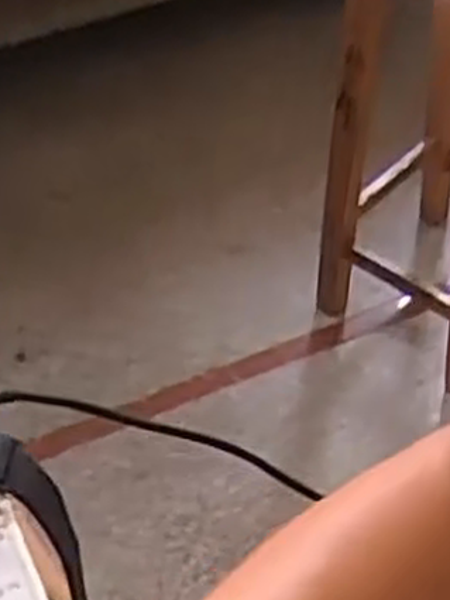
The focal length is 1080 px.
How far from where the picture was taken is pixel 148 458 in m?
1.448

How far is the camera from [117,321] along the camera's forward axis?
166.9cm

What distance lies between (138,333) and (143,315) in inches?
1.15

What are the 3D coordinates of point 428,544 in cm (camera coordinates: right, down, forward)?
(7.6, 9.1, 39.2)

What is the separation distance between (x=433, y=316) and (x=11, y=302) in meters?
0.613

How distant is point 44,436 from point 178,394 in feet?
0.632

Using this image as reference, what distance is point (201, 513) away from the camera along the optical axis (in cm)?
141.4

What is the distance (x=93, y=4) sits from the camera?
2045mm

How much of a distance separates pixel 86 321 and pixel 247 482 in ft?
1.276

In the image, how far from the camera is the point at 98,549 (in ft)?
4.516

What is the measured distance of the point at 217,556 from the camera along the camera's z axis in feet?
4.512

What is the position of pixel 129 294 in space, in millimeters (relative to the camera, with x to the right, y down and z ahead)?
(-144, -7, 1682)

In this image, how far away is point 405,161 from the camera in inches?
61.89

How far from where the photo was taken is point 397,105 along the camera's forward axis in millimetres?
1494

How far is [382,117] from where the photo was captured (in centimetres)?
150.0

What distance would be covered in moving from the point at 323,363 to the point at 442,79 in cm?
43.3

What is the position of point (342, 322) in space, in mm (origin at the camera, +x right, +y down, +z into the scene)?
(179, 34, 1654)

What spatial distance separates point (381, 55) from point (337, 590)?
3.704 ft
